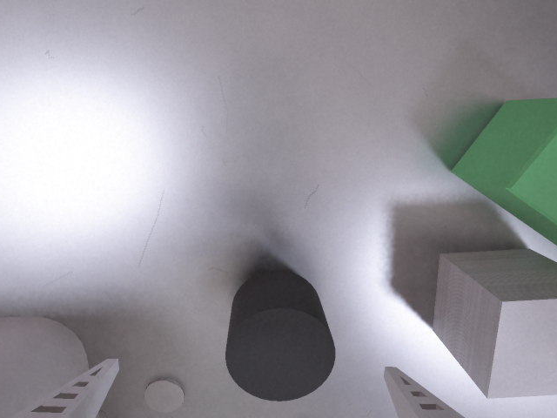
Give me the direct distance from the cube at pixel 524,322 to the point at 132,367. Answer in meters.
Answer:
0.172 m
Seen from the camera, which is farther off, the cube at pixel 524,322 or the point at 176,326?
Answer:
Probably the point at 176,326.
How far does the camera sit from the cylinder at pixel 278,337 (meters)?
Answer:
Somewhere near 0.130 m.
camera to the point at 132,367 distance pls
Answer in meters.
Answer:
About 0.168 m.
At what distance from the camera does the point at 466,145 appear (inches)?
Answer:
Estimated at 5.8 in.
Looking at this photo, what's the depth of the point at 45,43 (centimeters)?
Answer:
It's about 12.6 cm away.
